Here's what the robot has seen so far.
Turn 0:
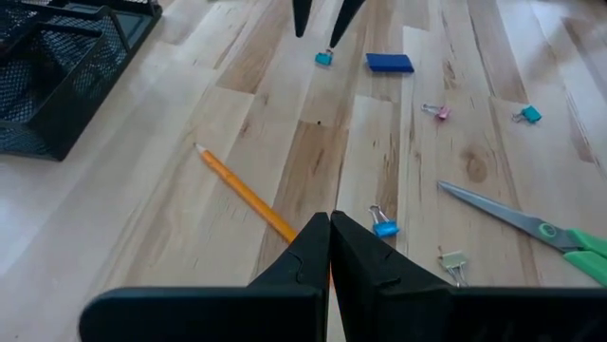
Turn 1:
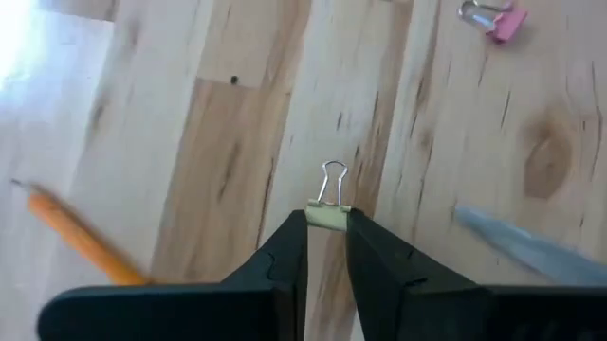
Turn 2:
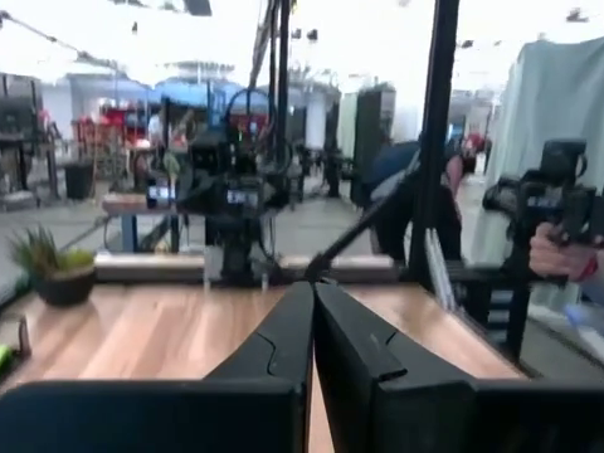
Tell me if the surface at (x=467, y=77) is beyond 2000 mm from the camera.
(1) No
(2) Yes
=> (2) Yes
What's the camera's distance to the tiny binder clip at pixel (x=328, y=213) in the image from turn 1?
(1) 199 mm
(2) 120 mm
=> (2) 120 mm
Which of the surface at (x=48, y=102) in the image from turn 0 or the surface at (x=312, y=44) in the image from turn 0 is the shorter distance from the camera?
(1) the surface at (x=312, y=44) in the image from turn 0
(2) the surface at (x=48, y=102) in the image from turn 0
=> (2) the surface at (x=48, y=102) in the image from turn 0
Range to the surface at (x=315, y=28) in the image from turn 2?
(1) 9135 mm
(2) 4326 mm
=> (2) 4326 mm
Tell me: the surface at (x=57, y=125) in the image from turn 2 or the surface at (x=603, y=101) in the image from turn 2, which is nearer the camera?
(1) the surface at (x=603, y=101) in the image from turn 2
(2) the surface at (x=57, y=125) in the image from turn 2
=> (1) the surface at (x=603, y=101) in the image from turn 2
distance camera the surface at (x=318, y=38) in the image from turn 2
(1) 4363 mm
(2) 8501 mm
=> (1) 4363 mm
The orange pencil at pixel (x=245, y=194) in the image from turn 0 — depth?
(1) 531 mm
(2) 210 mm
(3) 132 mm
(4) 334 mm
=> (2) 210 mm
